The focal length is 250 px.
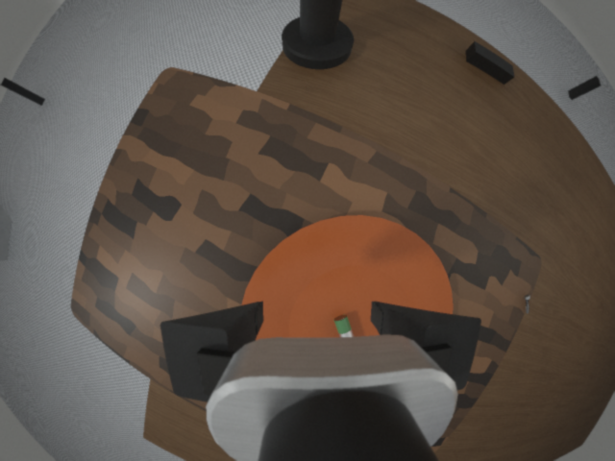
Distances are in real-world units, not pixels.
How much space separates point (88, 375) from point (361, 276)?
2122mm

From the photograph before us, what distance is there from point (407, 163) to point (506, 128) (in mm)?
200

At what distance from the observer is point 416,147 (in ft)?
0.852

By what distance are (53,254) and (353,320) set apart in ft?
6.692

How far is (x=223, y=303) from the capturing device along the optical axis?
0.252 m

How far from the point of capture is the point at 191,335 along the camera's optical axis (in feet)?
0.281

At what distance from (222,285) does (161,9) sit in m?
2.228

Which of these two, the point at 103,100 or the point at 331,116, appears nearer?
the point at 331,116

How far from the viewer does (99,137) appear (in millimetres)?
1115

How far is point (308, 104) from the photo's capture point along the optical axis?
0.844 ft

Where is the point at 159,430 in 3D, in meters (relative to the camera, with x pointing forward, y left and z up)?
(0.248, 0.229, -0.311)

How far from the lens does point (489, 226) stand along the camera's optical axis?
10.26 inches

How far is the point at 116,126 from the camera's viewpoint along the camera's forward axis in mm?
1119

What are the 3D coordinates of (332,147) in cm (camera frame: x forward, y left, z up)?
(25.6, -2.7, 8.9)

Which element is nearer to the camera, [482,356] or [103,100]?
[482,356]

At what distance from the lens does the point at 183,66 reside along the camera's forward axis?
1.133 metres

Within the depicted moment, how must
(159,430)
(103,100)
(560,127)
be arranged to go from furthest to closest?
(103,100) > (560,127) > (159,430)
